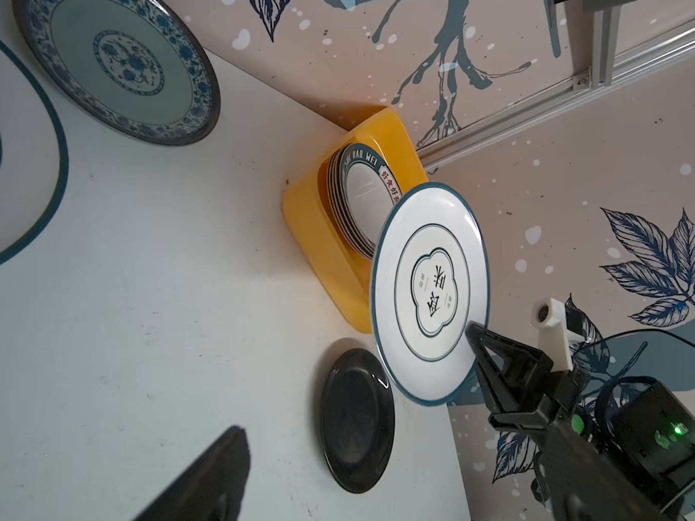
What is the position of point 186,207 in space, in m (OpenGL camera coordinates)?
(-0.145, 0.047, -0.341)

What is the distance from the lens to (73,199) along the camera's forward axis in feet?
0.904

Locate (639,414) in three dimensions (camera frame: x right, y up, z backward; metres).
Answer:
(0.268, -0.132, -0.286)

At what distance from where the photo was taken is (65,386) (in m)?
0.250

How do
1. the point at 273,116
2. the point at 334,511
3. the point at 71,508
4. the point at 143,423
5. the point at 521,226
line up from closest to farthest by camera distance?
the point at 71,508 < the point at 143,423 < the point at 334,511 < the point at 273,116 < the point at 521,226

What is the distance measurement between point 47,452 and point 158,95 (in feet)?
0.884

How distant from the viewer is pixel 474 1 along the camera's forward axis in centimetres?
40.7

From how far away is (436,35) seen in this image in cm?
45.6

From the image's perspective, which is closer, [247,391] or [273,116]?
[247,391]

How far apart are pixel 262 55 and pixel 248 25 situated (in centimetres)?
4.3

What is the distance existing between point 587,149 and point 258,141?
1.858ft

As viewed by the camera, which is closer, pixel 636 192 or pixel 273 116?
pixel 273 116

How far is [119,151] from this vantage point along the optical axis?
0.307 metres

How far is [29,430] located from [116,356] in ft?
0.177

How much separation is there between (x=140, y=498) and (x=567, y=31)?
70.4 cm

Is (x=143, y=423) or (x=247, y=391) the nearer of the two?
(x=143, y=423)

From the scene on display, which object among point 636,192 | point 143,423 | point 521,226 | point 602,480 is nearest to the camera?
point 602,480

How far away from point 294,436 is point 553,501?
32.8cm

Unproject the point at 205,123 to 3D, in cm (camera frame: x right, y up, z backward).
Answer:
(-13.8, 12.8, -36.0)

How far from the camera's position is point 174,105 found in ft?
1.146

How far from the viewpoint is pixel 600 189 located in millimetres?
551

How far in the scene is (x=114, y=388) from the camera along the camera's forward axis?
270 millimetres

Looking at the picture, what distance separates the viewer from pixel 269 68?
1.536ft
